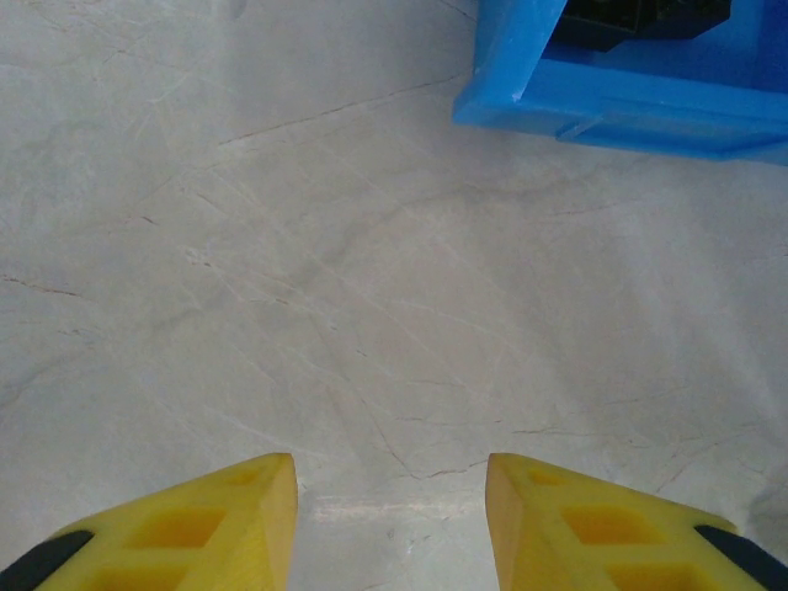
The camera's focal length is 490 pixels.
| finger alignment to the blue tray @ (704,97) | 102 mm to the right; 62 mm up. |
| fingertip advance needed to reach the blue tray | 98 mm. |
